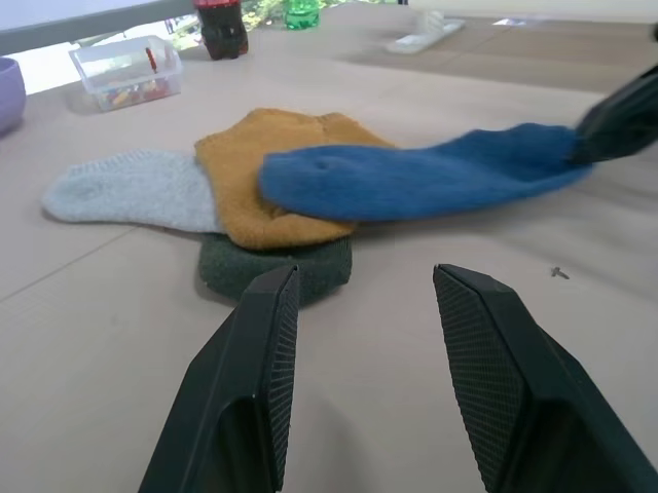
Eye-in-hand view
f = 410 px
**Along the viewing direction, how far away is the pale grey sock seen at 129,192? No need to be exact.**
26 centimeters

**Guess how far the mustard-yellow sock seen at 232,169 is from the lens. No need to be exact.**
25 centimeters

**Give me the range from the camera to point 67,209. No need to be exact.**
25 centimeters

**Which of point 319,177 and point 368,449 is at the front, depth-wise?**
Point 368,449

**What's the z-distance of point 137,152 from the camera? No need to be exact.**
29 centimeters

